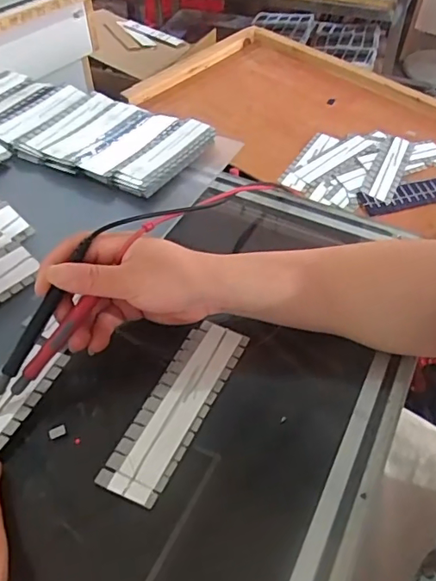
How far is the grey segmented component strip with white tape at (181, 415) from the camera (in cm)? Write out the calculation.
Edges: (230, 330), (121, 497)
True size: about 13.6 cm
Size in the image = sqrt((230 - 121)^2 + (497 - 330)^2) = 199 px
Focal length: about 520 px
Distance = focal length * true size / size in the image = 520 * 13.6 / 199 = 35.5 cm
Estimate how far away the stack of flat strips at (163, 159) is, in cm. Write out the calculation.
Edges: (123, 190), (210, 126)
True size: about 11.2 cm
Size in the image = sqrt((210 - 123)^2 + (190 - 126)^2) = 108 px
Distance = focal length * true size / size in the image = 520 * 11.2 / 108 = 53.9 cm
